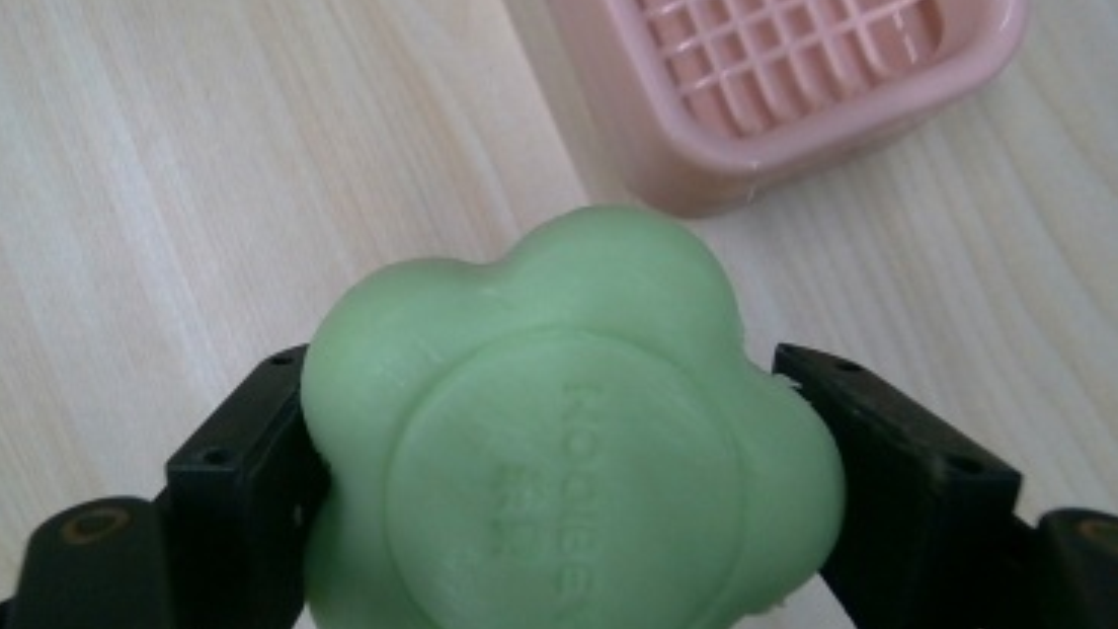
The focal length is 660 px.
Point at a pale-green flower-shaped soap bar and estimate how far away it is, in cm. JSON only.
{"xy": [584, 505], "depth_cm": 6.4}
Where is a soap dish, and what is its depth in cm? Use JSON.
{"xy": [754, 68], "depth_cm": 15.3}
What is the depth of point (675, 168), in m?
0.142
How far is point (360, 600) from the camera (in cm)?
7.1
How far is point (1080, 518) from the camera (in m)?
0.062
